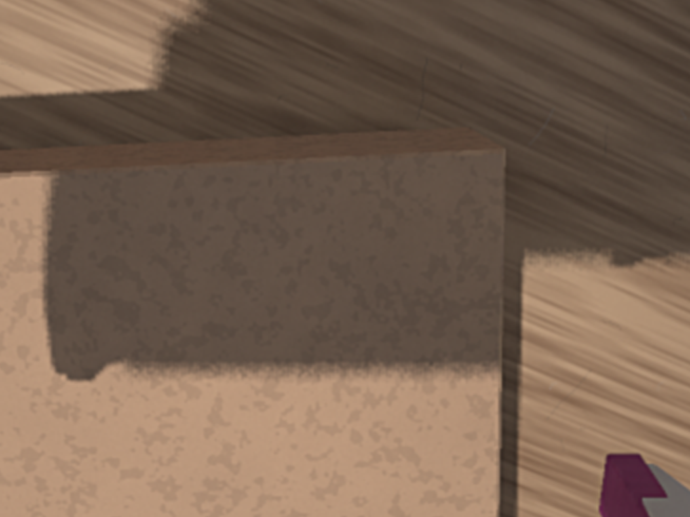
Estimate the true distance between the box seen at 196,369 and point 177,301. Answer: That's roughly 1.6cm.
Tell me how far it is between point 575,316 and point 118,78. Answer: Best guess: 13.5cm.
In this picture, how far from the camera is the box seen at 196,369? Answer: About 13.9cm.
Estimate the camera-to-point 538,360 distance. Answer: Estimated at 18.6cm.
